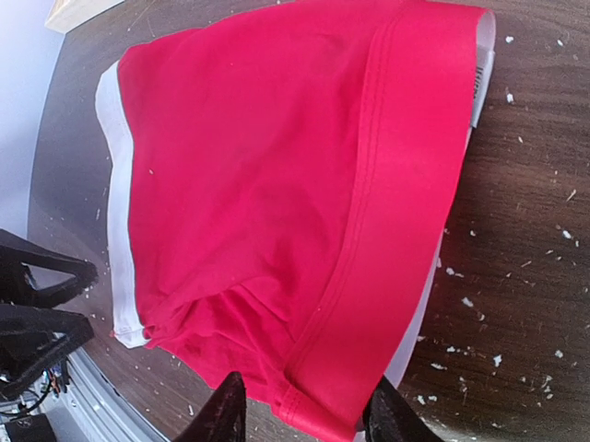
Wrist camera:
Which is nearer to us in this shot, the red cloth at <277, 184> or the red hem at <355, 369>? the red hem
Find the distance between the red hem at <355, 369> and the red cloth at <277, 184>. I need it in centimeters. 7.4 cm
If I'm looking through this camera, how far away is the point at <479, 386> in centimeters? 9.1 cm
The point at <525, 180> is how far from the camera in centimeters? 8.7 cm
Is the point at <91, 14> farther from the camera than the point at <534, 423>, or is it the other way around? the point at <91, 14>
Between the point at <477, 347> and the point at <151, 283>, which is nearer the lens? the point at <477, 347>
